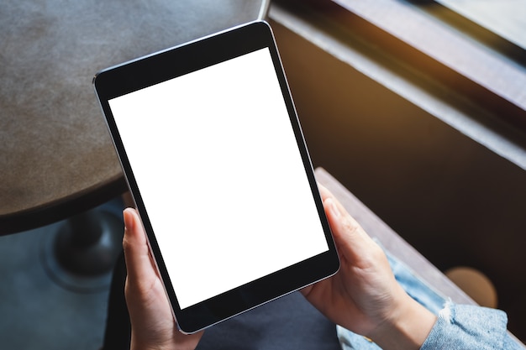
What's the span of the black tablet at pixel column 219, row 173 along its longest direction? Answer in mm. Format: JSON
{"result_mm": 200}
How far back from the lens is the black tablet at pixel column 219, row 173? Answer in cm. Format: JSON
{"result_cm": 61}
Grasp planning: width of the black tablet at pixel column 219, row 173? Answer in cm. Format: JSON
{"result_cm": 13}
